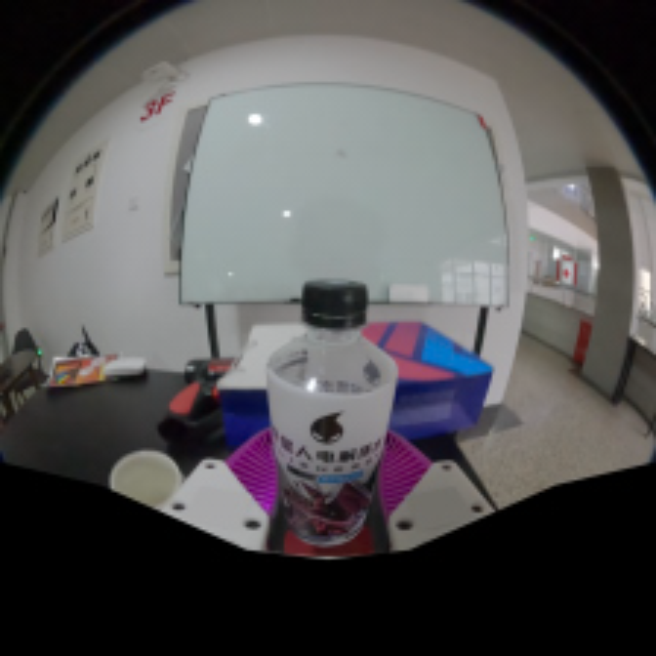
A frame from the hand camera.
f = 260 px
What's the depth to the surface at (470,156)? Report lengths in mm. 723
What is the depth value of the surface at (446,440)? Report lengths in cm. 34.5
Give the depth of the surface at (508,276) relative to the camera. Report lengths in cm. 81.1
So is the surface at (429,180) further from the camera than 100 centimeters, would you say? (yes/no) no
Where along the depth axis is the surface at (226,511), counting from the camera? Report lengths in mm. 66
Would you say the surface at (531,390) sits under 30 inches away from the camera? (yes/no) no
